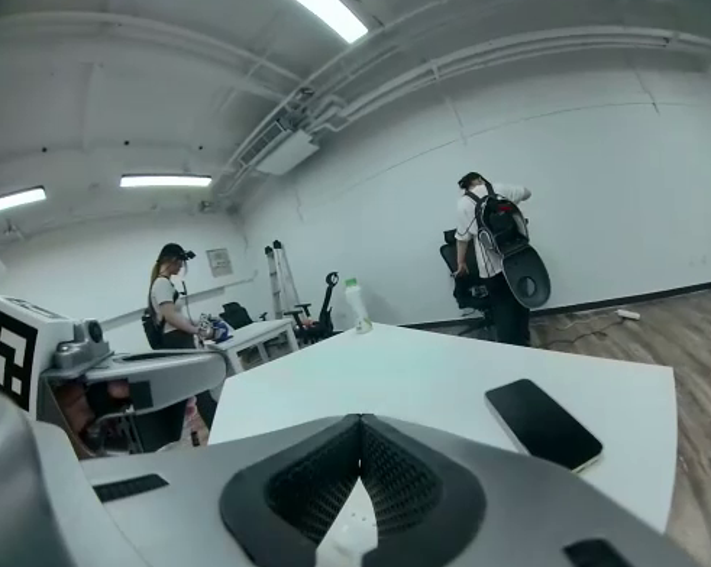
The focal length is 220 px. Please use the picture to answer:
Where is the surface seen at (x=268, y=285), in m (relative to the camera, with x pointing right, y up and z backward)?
(-1.793, -0.027, -4.340)

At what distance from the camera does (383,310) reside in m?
3.084

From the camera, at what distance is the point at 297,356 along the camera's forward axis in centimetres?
70.2

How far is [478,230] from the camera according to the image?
145.9cm

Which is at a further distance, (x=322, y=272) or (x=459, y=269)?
(x=322, y=272)

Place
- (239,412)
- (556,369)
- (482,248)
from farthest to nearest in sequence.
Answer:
(482,248) → (239,412) → (556,369)

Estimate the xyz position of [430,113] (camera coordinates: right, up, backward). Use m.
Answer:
(0.877, 2.063, -2.212)

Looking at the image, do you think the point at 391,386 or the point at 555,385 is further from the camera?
the point at 391,386

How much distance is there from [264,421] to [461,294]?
2064 mm

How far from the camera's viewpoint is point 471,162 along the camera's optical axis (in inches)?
83.48

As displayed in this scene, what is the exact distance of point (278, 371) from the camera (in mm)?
611

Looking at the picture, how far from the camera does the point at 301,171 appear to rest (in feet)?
10.977

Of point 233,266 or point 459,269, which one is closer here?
point 459,269

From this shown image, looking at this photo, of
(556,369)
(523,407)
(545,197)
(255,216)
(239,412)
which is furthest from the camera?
(255,216)

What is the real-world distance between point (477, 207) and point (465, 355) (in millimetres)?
1390

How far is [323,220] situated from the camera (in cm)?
330.9

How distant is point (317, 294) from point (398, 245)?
1.641 m

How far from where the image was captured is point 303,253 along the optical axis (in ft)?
11.994

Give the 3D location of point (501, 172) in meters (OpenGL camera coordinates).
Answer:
(1.552, 1.227, -1.971)

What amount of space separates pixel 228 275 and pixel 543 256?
498.3cm

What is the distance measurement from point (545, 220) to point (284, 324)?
9.035 feet

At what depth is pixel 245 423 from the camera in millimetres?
366

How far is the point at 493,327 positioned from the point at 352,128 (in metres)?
3.137
